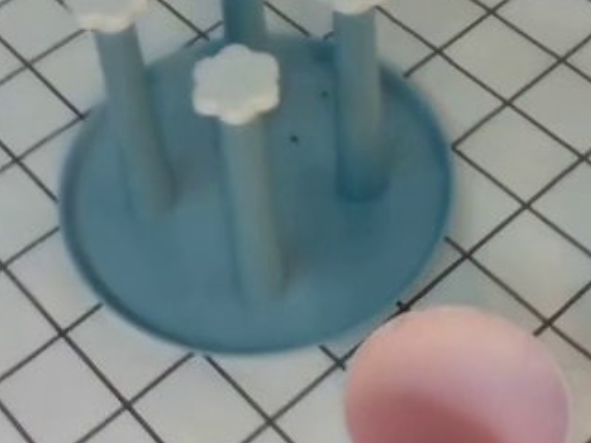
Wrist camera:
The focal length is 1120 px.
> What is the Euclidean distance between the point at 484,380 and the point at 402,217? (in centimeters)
roughly 12.0 centimeters
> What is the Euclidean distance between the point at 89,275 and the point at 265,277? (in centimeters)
roughly 8.2 centimeters
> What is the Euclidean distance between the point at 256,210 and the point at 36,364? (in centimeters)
roughly 12.0 centimeters
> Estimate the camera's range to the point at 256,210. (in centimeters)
I'd say 46.5 centimeters.
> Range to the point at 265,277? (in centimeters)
Close to 49.1 centimeters.
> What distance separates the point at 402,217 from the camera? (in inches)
The point at 402,217 sits about 20.5 inches away.
